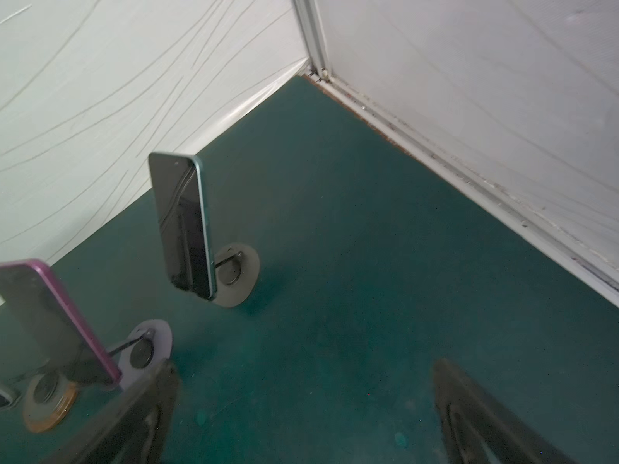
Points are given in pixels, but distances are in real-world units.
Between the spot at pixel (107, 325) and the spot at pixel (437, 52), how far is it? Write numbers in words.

fifty-six centimetres

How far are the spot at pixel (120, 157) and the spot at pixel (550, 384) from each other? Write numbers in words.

sixty-three centimetres

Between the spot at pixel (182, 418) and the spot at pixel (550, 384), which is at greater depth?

the spot at pixel (182, 418)

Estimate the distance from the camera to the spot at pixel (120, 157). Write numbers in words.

forty-five centimetres

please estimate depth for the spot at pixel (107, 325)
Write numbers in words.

thirty-nine centimetres

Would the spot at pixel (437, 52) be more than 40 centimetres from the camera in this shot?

nope

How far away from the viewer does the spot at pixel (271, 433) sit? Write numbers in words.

twenty-six centimetres

